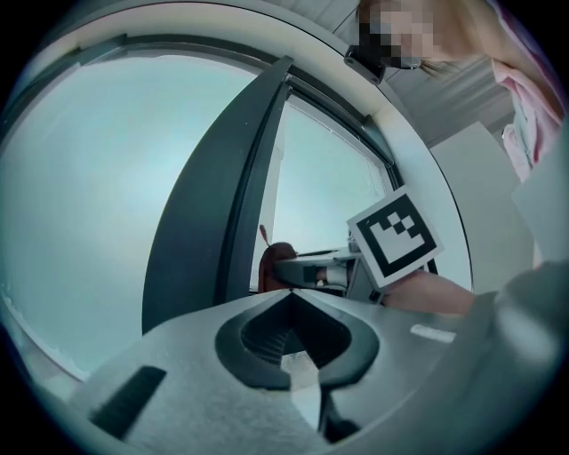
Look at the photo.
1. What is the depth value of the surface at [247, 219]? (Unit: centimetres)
19.3 centimetres
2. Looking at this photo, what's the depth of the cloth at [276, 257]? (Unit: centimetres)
18.9 centimetres
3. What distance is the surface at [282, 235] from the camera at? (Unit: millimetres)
311 millimetres
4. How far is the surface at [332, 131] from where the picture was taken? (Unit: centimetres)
60.5 centimetres
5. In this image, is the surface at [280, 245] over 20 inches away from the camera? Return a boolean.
false
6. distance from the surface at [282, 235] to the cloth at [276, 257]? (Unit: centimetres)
12.4 centimetres
